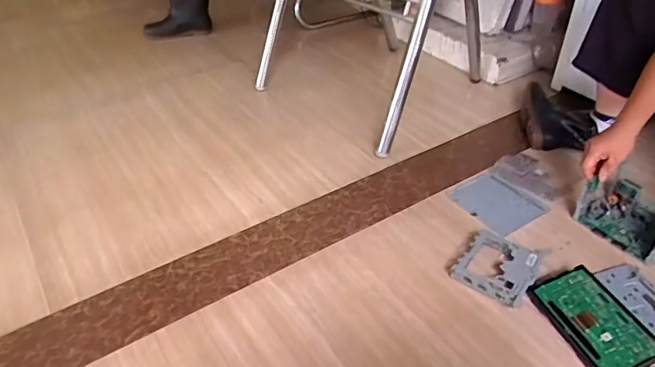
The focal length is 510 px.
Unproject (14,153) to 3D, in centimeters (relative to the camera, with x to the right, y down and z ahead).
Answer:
(-83.9, -8.2, 138.0)

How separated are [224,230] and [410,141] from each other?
544 mm

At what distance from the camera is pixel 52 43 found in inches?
80.22

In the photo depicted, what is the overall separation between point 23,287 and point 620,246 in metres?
1.194

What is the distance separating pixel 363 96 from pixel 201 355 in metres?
0.955

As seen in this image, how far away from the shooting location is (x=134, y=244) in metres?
1.100

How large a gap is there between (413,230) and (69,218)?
0.769 m

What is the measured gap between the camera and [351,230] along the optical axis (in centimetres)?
113.2

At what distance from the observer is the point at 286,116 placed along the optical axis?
5.034 feet

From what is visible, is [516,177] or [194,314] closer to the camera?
[194,314]

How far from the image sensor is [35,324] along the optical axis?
36.21 inches

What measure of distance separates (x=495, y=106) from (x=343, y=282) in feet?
2.746

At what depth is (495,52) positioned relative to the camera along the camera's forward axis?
154.7 cm

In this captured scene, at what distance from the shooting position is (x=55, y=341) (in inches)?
35.61

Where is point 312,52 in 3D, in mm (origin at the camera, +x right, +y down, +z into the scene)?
(-57, -492, 1937)

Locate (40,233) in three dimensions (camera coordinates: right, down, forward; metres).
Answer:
(-0.624, 0.108, 1.119)

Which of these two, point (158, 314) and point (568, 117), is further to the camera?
point (568, 117)

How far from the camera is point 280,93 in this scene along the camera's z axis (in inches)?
63.86

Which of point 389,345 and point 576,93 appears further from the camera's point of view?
point 576,93

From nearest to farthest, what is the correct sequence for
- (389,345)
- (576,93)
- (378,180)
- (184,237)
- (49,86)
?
(389,345) → (184,237) → (378,180) → (576,93) → (49,86)

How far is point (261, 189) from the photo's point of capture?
123.5 centimetres

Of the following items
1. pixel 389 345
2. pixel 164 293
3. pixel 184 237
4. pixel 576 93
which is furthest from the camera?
pixel 576 93

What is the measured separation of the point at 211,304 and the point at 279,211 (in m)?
0.287
